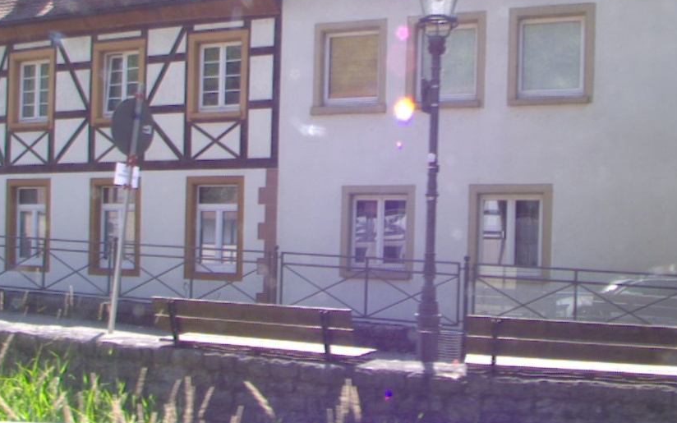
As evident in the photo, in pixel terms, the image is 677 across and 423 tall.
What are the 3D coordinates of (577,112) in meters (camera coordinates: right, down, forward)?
(3.92, -1.56, 13.13)

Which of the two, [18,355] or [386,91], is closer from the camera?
[18,355]

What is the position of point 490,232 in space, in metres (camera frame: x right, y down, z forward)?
(2.64, 0.35, 13.83)

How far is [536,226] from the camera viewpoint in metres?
13.6

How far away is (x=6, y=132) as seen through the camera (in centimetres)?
1815

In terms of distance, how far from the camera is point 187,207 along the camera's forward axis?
627 inches

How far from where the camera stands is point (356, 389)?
6636 mm

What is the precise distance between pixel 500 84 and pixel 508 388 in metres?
8.24

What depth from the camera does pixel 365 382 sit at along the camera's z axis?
6.54 metres

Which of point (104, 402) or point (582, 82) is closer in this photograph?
point (104, 402)

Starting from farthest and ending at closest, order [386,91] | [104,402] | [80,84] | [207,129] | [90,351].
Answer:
[80,84] → [207,129] → [386,91] → [90,351] → [104,402]

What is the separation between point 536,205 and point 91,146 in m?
9.19

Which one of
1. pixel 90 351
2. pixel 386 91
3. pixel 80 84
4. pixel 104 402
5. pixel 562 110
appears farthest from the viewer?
pixel 80 84

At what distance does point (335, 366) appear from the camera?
21.9 ft

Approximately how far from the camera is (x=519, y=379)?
20.6ft

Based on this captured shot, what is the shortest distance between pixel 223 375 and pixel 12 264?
40.4 feet

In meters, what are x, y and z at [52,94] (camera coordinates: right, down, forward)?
(-5.98, -2.36, 17.55)

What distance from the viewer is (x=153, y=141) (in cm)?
902

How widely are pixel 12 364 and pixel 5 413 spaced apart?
0.65 m

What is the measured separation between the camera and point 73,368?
25.9 feet

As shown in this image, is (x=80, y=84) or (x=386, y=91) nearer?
(x=386, y=91)

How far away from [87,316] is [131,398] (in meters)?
5.84

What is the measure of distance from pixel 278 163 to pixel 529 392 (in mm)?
9501
